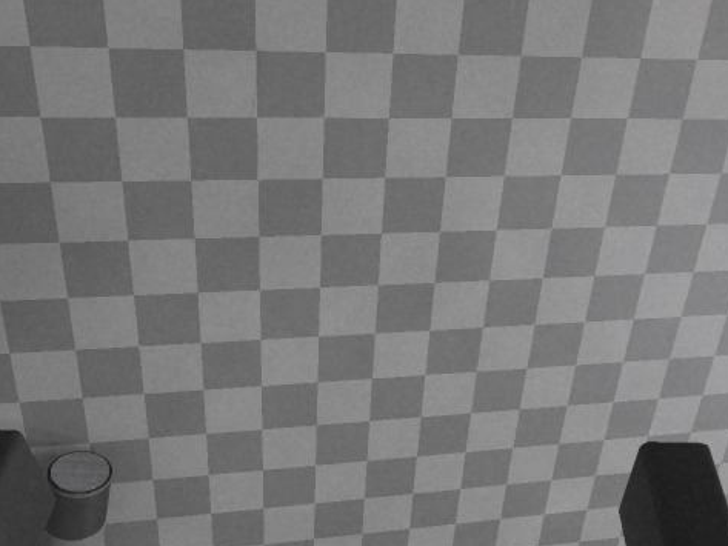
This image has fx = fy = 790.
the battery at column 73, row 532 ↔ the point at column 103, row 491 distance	12 millimeters
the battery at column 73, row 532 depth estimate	191 millimeters
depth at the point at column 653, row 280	198 millimeters
